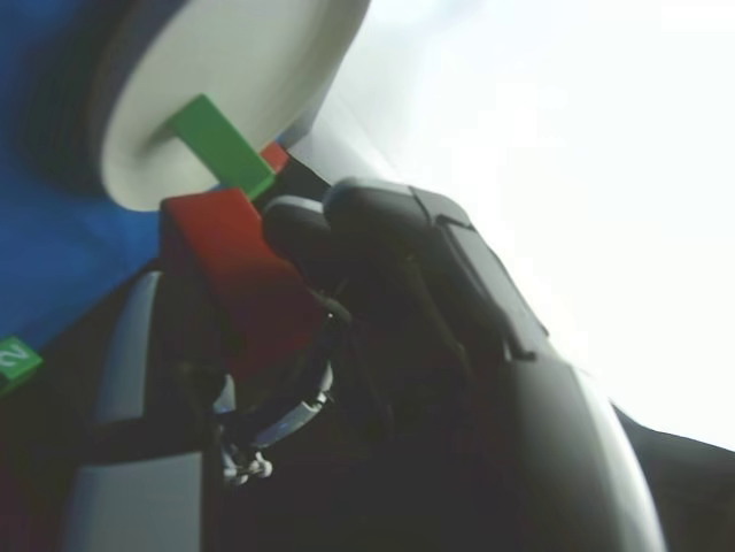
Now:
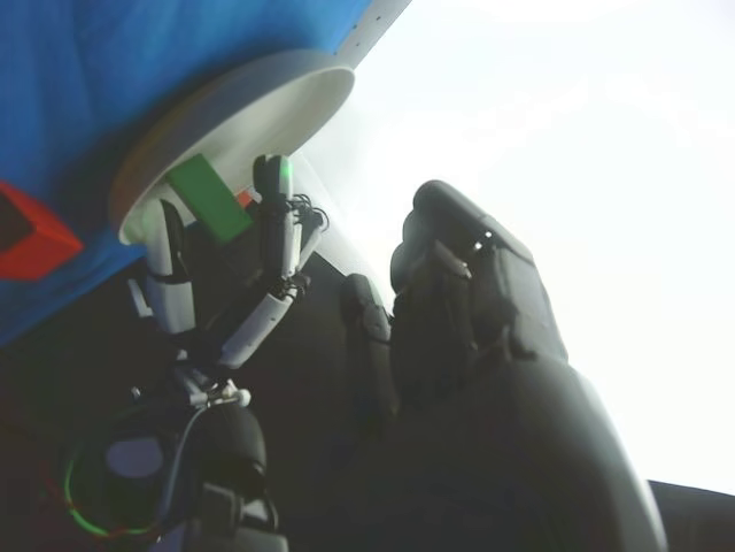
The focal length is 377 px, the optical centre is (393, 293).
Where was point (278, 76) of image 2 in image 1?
out of view
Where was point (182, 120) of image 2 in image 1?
[137, 31]
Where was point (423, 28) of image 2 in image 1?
out of view
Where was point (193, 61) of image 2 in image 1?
out of view
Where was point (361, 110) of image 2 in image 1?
[403, 34]
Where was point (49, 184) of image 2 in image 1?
[7, 138]
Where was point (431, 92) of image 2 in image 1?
out of view
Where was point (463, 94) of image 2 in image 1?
out of view
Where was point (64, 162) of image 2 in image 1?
[10, 106]
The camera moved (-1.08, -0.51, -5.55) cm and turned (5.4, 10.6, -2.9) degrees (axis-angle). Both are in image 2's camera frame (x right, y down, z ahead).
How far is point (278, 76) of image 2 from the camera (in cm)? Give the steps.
Match in image 1: out of view, so can't triangulate
Depth by eye ~ 19.1 cm
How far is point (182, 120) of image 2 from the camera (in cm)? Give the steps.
Match in image 1: (137, 31)
Lens distortion: small
Corrected for the turn = (137, 31) rotated by (-5.4, -10.6, 2.9) degrees = (57, 31)
Shift in x = 57 - 182 = -125 px
Pixels from centre = 57 - 393 = -336 px
Depth = (focal length * move right - pixels from centre * move ahead) / shift = (377 * (-1.08) - (-336) * (-5.55)) / (-125) = (-407.16 - 1864.8) / (-125) = -2271.96 / (-125) = 18.2 cm
